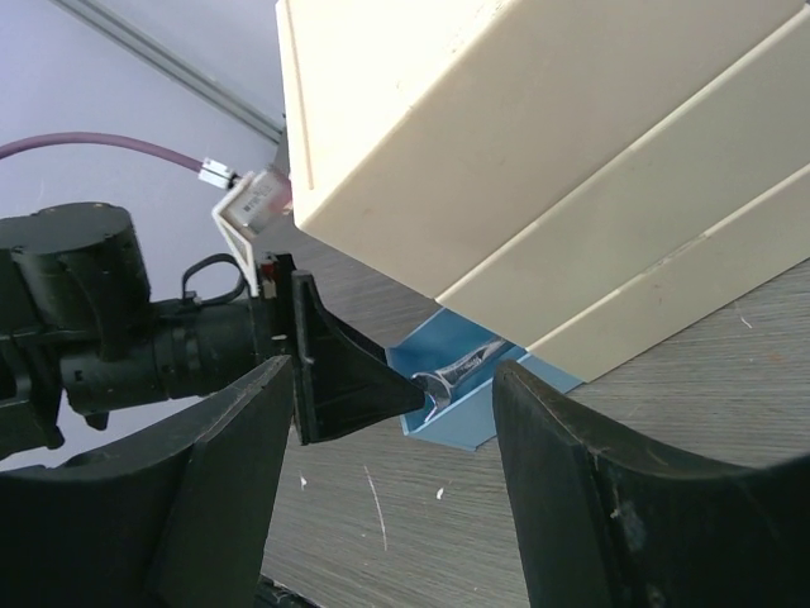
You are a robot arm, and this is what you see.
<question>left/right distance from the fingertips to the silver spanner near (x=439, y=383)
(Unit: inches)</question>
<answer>1.2 inches right</answer>
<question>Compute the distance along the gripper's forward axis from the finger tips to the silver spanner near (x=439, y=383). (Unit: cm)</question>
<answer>Around 9.9 centimeters</answer>
